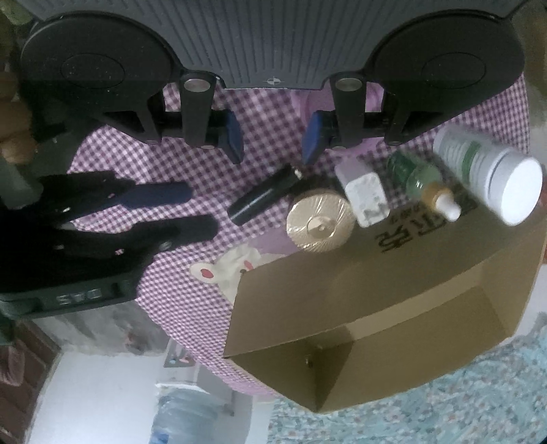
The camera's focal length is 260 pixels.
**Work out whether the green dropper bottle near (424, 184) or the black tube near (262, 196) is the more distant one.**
the black tube

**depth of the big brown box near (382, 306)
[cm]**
about 15.1 cm

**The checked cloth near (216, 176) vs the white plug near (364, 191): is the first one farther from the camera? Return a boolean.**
true

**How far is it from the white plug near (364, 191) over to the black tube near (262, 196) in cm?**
about 8.1 cm

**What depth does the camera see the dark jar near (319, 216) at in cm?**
about 19.1 cm

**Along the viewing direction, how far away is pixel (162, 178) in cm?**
about 22.1 cm

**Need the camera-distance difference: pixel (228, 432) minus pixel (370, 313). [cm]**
about 60.1 cm

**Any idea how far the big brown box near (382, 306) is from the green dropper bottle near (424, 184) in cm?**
about 8.7 cm

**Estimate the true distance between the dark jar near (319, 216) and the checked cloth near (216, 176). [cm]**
about 9.6 cm

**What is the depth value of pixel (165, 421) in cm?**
about 64.0 cm

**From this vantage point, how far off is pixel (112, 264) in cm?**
about 9.3 cm

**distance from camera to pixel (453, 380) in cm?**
about 56.0 cm

